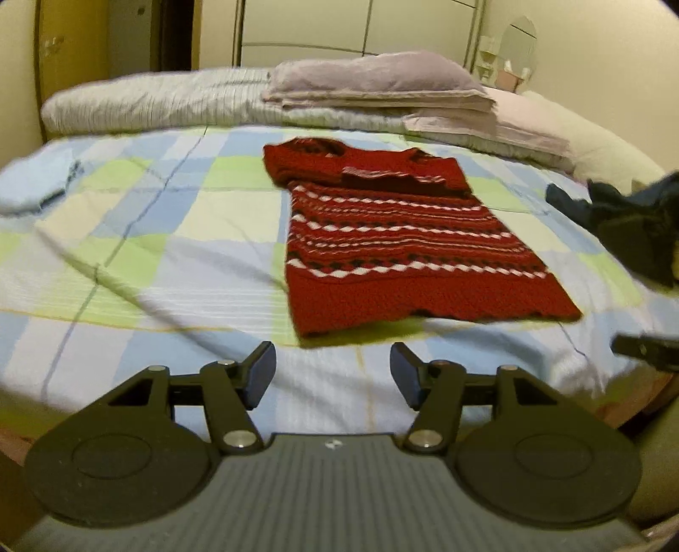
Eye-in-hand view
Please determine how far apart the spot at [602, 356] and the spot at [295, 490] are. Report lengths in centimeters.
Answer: 43.0
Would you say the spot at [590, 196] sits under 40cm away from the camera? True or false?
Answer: false
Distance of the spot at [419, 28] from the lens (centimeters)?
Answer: 172.6
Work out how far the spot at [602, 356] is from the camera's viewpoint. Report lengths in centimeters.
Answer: 29.4
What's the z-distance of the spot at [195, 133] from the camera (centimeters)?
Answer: 72.7
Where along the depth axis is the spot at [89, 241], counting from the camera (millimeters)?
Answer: 353
